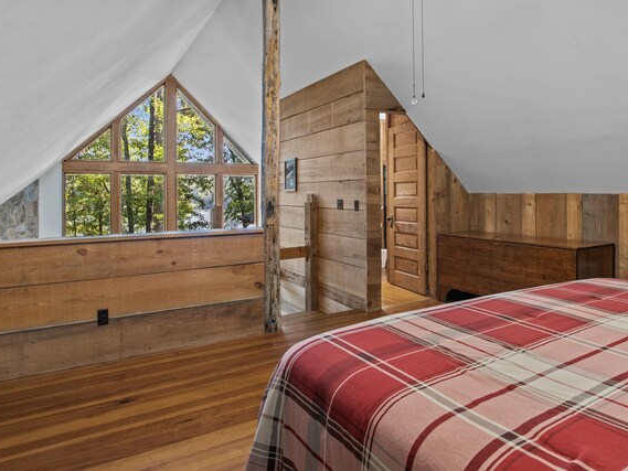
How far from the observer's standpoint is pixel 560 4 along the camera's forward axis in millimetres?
2243

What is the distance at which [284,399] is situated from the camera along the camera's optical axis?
1.07 m

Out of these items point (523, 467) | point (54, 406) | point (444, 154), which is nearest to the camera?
point (523, 467)

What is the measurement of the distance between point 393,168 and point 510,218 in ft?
5.08

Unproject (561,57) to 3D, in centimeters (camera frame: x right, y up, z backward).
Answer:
(144, 103, -248)

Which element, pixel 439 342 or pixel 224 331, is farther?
pixel 224 331

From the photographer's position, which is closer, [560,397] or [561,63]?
[560,397]

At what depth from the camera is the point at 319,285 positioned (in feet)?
15.1

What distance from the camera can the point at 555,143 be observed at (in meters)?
3.01

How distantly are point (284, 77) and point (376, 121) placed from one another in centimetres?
157

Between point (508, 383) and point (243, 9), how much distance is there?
4296mm

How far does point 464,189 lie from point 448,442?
385 cm

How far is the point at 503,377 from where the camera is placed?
2.86 feet

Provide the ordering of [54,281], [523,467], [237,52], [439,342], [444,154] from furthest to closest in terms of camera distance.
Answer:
[237,52] > [444,154] > [54,281] > [439,342] > [523,467]

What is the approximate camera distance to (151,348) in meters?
2.87

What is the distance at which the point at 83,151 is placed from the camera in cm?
679

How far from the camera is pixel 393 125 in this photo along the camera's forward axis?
4.87 meters

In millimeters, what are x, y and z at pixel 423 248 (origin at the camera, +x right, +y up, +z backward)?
(1157, -140, -4527)

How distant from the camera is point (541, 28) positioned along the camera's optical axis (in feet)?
7.86

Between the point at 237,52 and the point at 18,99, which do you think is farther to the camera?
the point at 237,52

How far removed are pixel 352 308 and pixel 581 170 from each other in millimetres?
2176

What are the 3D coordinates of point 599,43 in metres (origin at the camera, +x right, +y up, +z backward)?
(1.53, 1.03, -2.27)

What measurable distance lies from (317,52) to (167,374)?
3106 mm
